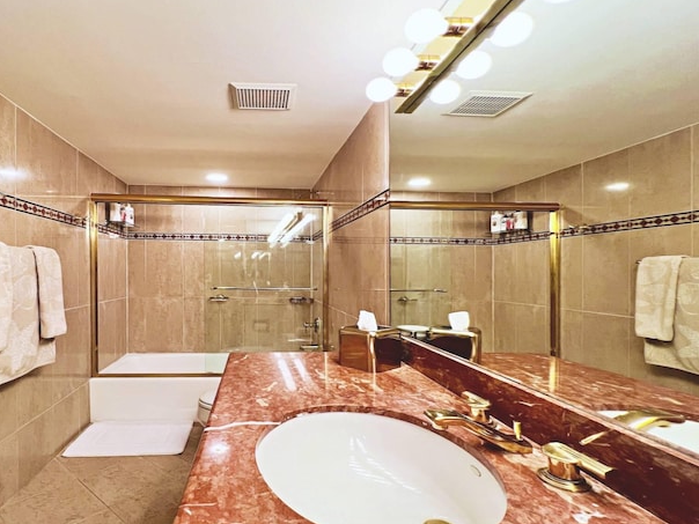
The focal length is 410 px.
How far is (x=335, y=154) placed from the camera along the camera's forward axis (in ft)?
9.76

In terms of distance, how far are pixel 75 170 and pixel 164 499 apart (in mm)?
2204

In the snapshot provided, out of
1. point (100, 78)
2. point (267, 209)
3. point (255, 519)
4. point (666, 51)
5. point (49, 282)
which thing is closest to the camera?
point (255, 519)

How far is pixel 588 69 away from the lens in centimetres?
84

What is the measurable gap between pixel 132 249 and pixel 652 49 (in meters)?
4.15

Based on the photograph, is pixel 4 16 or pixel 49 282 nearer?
pixel 4 16

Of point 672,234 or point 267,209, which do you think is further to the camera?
point 267,209

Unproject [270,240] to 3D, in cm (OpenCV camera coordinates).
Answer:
(-67, -18, 349)

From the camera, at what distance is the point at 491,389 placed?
1.07 m

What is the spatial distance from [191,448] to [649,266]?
282 cm

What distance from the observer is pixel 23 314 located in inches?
80.0

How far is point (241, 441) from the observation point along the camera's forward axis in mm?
857

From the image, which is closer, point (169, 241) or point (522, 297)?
point (522, 297)

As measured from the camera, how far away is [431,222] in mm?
1467

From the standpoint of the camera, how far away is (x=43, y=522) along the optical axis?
1920mm

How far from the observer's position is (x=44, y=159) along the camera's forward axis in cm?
241

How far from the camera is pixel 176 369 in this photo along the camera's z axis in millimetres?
3731

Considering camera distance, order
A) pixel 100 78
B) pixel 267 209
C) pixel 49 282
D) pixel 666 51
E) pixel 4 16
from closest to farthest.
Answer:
pixel 666 51 → pixel 4 16 → pixel 100 78 → pixel 49 282 → pixel 267 209

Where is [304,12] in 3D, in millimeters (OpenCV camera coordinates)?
(-145, -814, 1356)

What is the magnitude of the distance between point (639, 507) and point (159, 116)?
8.14 feet

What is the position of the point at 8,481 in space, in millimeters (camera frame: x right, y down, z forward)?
(-1713, 1105, 2059)

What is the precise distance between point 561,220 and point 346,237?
5.99 feet

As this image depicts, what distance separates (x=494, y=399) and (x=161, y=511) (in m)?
1.85
